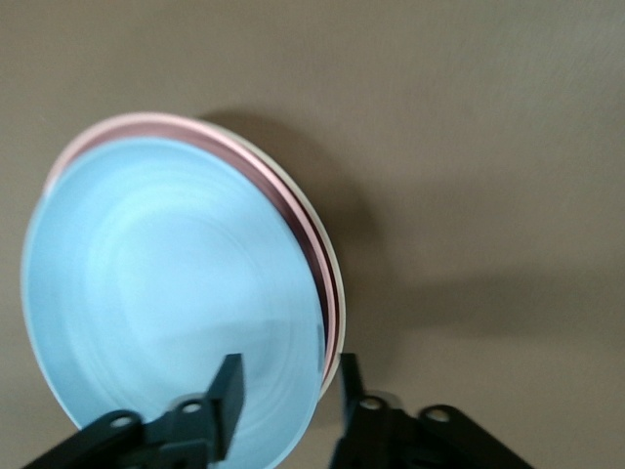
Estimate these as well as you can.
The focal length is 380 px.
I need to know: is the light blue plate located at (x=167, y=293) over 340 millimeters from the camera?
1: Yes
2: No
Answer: 2
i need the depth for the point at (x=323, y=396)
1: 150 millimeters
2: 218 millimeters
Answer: 2
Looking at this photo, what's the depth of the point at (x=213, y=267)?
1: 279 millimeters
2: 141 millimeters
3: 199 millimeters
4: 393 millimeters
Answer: 3
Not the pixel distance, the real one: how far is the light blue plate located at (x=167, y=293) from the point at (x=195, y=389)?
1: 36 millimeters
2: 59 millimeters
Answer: 2
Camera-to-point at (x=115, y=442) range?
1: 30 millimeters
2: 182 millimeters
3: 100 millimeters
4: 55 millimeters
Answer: 3
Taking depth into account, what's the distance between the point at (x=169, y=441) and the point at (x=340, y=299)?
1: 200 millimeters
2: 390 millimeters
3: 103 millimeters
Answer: 3
